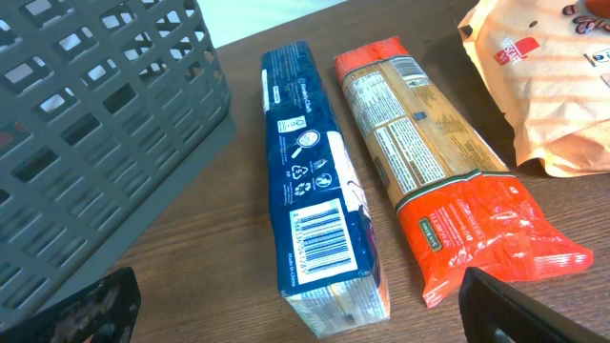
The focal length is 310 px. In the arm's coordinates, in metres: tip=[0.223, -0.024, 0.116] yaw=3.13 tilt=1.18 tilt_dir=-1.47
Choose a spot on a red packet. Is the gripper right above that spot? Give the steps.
Red packet: pixel (430, 163)
Where the gripper would land: below the image
Error right in the image ≈ 0.072 m
Error up in the image ≈ 0.124 m
Image right, in the arm's axes = (cos(yaw), sin(yaw)) = (cos(3.13), sin(3.13)) = (-1.000, 0.012)
Image up, in the arm's axes = (-sin(yaw), cos(yaw)) = (-0.012, -1.000)
Move = error right × image right + error up × image up = 0.072 × (-1.000, 0.012) + 0.124 × (-0.012, -1.000) = (-0.073, -0.123) m
Target = tip + move = (0.223, -0.024) + (-0.073, -0.123) = (0.150, -0.147) m
Distance to move = √((-0.073)² + (-0.123)²) = 0.143 m
Lined up (within 0.02 m)? 0.143 ≥ 0.02, so no
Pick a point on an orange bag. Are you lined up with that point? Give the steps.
Orange bag: pixel (543, 86)
Where the gripper would land: below the image
Error right in the image ≈ 0.157 m
Error up in the image ≈ 0.156 m
Image right, in the arm's axes = (cos(yaw), sin(yaw)) = (cos(3.13), sin(3.13)) = (-1.000, 0.012)
Image up, in the arm's axes = (-sin(yaw), cos(yaw)) = (-0.012, -1.000)
Move = error right × image right + error up × image up = 0.157 × (-1.000, 0.012) + 0.156 × (-0.012, -1.000) = (-0.159, -0.154) m
Target = tip + move = (0.223, -0.024) + (-0.159, -0.154) = (0.064, -0.178) m
Distance to move = √((-0.159)² + (-0.154)²) = 0.221 m
Lined up (within 0.02 m)? 0.221 ≥ 0.02, so no
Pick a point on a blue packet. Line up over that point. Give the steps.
Blue packet: pixel (315, 199)
Where the gripper would land: below the image
Error right in the image ≈ -0.008 m
Error up in the image ≈ 0.074 m
Image right, in the arm's axes = (cos(yaw), sin(yaw)) = (cos(3.13), sin(3.13)) = (-1.000, 0.012)
Image up, in the arm's axes = (-sin(yaw), cos(yaw)) = (-0.012, -1.000)
Move = error right × image right + error up × image up = -0.008 × (-1.000, 0.012) + 0.074 × (-0.012, -1.000) = (0.007, -0.074) m
Target = tip + move = (0.223, -0.024) + (0.007, -0.074) = (0.230, -0.098) m
Distance to move = √(0.007² + (-0.074)²) = 0.074 m
Lined up to begin with (within 0.02 m)? 0.074 ≥ 0.02, so no
